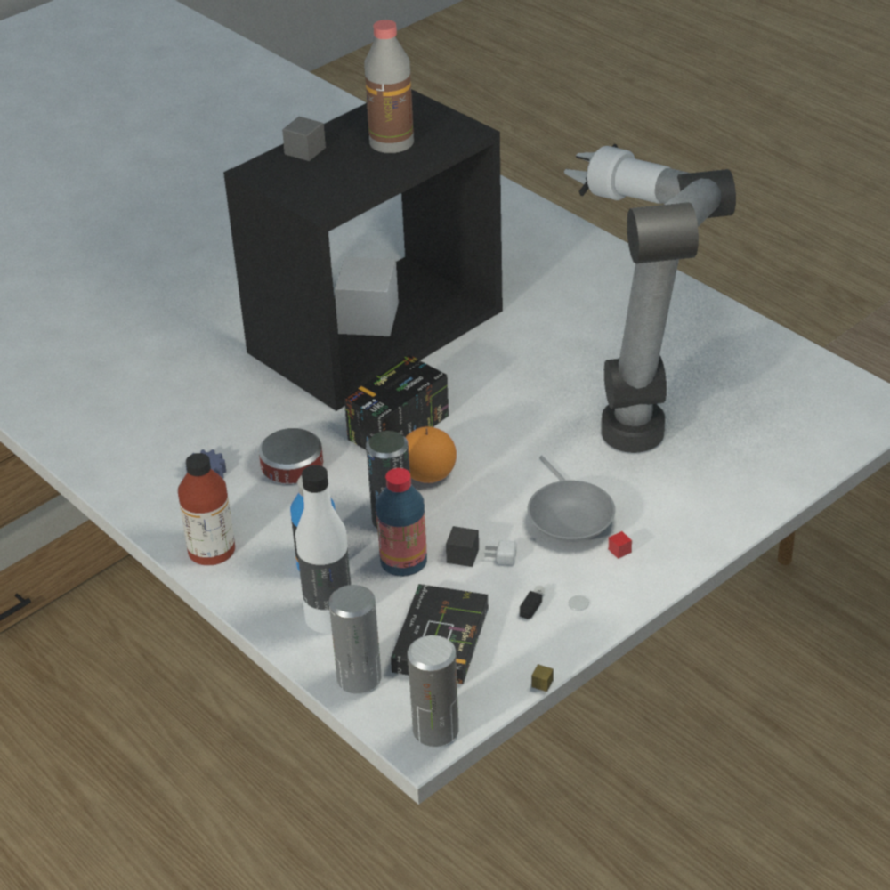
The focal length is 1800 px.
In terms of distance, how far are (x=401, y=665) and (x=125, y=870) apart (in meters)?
1.098

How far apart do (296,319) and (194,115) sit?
0.849 meters

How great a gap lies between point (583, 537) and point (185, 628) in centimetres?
136.4

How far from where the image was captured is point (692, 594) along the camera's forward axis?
2234 millimetres

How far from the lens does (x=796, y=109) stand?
191.95 inches

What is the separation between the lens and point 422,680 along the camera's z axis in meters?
1.974

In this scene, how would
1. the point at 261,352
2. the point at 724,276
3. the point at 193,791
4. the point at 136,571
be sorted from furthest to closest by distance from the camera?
the point at 724,276 → the point at 136,571 → the point at 193,791 → the point at 261,352

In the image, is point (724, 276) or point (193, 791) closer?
point (193, 791)

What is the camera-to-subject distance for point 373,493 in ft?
7.516

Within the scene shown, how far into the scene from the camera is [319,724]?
3235mm

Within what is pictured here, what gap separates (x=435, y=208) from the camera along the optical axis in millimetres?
2675

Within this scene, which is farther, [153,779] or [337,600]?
[153,779]

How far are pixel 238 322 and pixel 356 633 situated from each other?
31.24 inches

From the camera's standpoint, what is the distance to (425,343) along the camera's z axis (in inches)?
103.01

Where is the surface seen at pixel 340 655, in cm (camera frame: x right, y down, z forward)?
(-12.1, 24.3, 207.6)

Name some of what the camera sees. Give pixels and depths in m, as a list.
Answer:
- plug [531, 602]: 2.199 m
- bottle [320, 549]: 2.103 m

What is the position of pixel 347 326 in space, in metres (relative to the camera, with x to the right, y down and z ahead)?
(-0.142, -0.174, 2.631)

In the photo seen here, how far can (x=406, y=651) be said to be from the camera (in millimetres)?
2128
